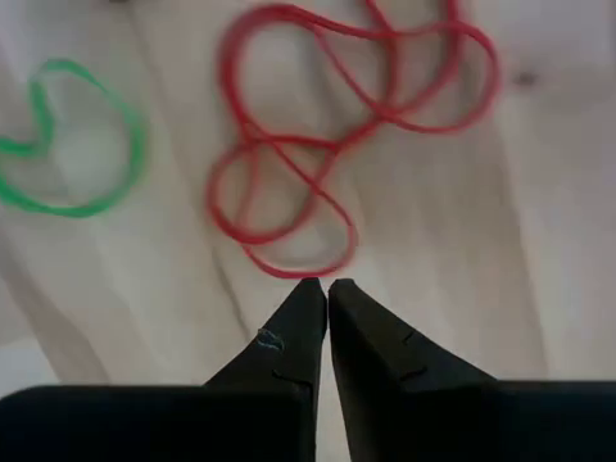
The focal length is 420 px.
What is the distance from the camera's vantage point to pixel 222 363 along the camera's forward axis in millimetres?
152

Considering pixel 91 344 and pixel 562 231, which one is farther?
pixel 91 344

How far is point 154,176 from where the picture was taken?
0.13m

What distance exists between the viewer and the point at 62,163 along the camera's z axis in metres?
0.14

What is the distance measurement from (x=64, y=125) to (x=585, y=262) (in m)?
0.17

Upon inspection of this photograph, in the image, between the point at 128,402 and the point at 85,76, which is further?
the point at 85,76

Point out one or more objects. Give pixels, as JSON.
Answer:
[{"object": "green band", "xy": [57, 148]}]

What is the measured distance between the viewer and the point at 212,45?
0.12 metres

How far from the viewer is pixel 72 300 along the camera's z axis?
0.15 meters

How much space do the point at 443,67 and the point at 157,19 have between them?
0.08 metres

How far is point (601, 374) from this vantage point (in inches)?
5.35

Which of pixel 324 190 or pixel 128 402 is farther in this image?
pixel 324 190

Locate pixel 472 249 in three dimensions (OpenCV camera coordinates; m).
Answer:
(0.050, 0.006, 0.128)

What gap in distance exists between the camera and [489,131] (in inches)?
4.64

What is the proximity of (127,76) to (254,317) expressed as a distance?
0.288ft

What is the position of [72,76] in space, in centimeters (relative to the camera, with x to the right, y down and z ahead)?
(-7.4, -4.8, 12.6)

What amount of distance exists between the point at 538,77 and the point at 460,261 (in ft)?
0.18

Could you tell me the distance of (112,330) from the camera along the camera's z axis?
15.4 cm
